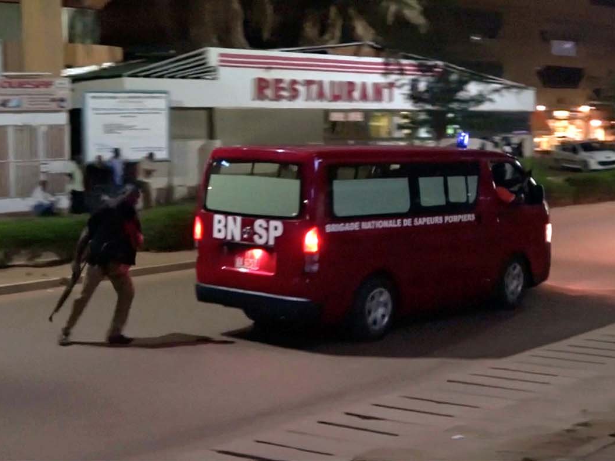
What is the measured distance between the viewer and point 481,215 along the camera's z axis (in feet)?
38.5

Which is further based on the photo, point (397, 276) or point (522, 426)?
point (397, 276)

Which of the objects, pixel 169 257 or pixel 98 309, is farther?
pixel 169 257

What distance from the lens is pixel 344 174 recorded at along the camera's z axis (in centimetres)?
1020

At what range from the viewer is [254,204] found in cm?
1027

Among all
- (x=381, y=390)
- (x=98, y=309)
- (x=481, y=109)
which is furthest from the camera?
(x=481, y=109)

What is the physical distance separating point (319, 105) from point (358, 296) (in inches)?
823

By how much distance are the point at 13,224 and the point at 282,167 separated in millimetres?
6645

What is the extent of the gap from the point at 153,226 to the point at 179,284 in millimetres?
2437

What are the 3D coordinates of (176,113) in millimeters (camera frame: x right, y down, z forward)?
(-3611, -3224, 29371)

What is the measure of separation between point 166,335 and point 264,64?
1912cm

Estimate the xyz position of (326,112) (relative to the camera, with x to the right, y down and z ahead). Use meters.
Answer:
(0.63, -3.87, 34.68)

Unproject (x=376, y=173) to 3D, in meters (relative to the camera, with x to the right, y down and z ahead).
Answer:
(0.69, -0.57, 10.58)

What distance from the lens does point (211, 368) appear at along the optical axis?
9.58 m

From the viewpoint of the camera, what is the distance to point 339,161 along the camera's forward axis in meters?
10.1

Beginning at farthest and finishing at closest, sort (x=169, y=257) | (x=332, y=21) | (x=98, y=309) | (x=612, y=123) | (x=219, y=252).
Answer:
(x=612, y=123) > (x=332, y=21) > (x=169, y=257) > (x=98, y=309) > (x=219, y=252)

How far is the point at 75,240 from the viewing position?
623 inches

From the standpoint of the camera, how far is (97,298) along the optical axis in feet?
44.3

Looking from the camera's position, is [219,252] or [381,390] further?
[219,252]

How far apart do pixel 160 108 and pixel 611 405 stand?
57.2 ft

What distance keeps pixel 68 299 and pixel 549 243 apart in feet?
19.9

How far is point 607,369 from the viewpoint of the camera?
9.33m

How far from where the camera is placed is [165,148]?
24193mm
